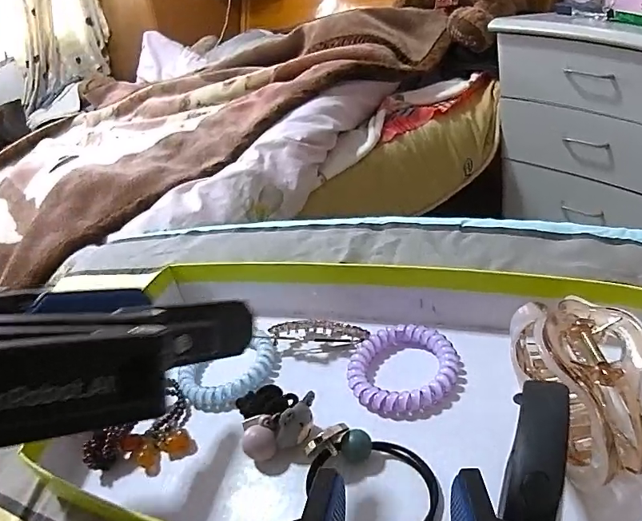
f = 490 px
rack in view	No
black elastic position in the image	(398, 505)
rhinestone clip (x, y)	(318, 332)
the point at (624, 351) distance from viewpoint (inches)	6.0
